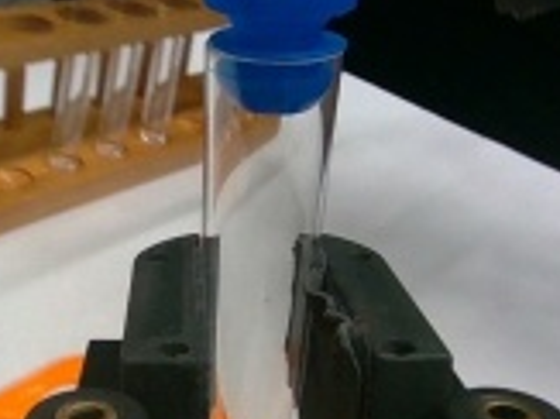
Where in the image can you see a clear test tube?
(262, 310)

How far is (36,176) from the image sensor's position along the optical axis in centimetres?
33.4

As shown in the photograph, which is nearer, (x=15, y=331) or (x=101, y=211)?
(x=15, y=331)

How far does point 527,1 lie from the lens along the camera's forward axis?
24.0 cm

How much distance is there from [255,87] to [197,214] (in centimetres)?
30.6

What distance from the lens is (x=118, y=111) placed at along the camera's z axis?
1.190 feet

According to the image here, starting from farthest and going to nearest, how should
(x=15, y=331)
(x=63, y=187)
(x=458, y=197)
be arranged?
(x=458, y=197)
(x=63, y=187)
(x=15, y=331)

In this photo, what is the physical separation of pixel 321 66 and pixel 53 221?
288mm

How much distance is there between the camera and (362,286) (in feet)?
0.290

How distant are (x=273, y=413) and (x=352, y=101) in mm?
481

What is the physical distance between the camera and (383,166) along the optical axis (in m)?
0.474

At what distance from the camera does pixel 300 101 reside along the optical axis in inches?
2.68

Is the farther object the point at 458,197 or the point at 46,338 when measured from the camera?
the point at 458,197

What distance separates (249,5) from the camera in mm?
64

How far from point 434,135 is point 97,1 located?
0.281m

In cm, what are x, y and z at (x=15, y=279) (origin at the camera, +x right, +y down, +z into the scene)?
(-10.8, 2.8, 29.2)

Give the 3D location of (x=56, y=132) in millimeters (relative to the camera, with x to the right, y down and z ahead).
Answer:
(-104, -36, 342)

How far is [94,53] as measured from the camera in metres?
0.325
